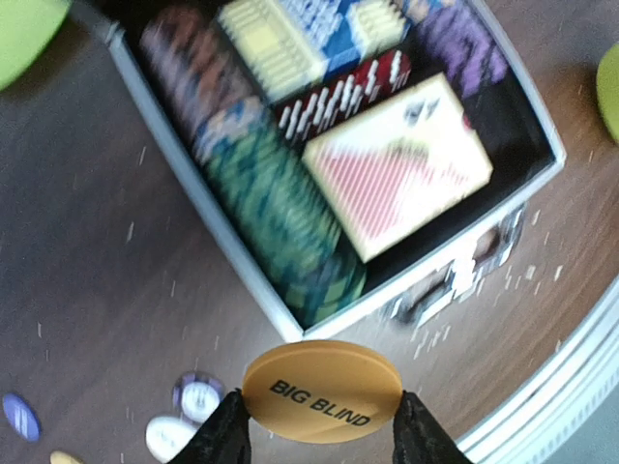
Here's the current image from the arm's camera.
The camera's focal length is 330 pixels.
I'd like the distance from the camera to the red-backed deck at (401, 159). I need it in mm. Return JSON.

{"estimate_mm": 164}

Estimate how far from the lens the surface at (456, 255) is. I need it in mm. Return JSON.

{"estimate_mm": 166}

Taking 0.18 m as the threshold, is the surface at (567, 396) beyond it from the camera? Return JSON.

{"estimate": true}

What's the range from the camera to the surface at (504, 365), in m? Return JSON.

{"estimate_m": 0.217}

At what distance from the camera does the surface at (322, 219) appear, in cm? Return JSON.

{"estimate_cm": 15.7}

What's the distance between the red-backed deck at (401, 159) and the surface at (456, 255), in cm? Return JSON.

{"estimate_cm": 5.9}

